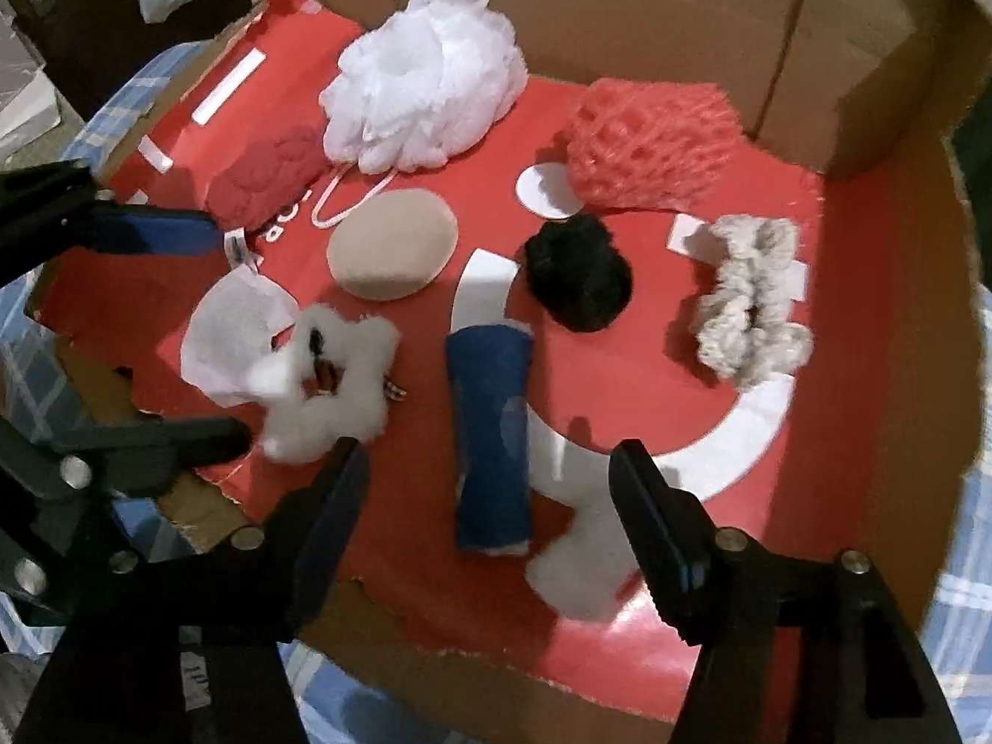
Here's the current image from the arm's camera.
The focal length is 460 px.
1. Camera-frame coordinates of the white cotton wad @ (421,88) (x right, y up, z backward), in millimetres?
-24, 91, -156
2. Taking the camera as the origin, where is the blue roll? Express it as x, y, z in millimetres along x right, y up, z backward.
1, -9, -149
